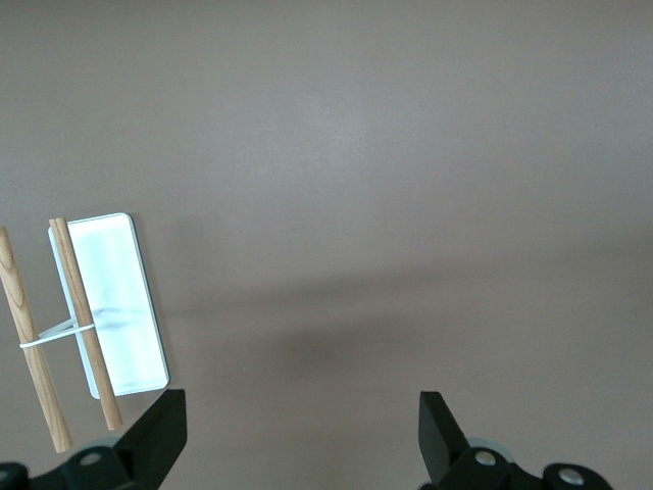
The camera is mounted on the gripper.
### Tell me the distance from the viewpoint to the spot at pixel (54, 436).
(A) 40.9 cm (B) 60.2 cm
A

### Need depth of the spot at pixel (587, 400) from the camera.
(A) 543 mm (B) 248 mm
A

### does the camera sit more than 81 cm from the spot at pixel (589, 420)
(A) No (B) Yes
A

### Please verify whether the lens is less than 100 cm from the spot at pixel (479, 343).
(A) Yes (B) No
A

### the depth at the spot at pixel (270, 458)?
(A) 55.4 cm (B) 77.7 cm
A

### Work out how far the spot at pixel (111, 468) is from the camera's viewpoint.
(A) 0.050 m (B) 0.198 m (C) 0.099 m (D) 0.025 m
C

